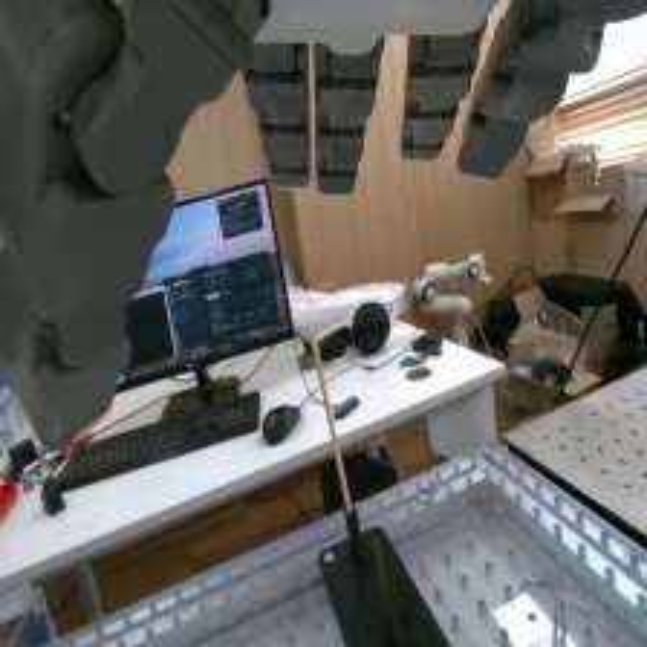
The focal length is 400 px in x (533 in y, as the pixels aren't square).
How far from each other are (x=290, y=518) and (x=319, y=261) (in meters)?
1.28

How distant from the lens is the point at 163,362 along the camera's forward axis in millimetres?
997

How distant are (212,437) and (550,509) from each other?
0.64 meters

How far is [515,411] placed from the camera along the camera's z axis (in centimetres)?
218.3

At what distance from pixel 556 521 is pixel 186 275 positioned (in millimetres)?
885

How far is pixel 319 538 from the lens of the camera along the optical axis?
41.8cm

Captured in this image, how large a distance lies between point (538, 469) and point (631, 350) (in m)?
2.06

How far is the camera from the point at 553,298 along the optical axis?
2.38m

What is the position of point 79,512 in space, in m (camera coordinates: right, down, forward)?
(-0.449, 0.260, 0.709)

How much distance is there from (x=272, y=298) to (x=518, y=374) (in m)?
1.58

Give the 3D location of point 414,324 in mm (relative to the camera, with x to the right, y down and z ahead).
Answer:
(635, 15, 2902)

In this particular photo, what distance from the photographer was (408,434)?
2107 mm

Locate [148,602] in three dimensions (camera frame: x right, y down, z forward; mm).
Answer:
(-178, 210, 389)

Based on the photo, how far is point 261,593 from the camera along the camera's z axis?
1.216ft

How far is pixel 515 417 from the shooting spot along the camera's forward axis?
7.005 ft

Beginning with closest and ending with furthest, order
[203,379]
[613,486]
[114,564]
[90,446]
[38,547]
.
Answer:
[613,486]
[38,547]
[90,446]
[203,379]
[114,564]

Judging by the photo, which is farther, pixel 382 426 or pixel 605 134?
pixel 605 134

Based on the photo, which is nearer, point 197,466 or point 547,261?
point 197,466

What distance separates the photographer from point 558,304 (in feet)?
7.69

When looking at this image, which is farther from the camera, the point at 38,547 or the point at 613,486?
the point at 38,547

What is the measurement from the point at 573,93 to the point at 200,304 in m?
3.17

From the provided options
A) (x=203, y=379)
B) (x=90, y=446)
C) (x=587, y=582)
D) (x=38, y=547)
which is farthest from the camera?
(x=203, y=379)

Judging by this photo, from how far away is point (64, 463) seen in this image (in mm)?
889
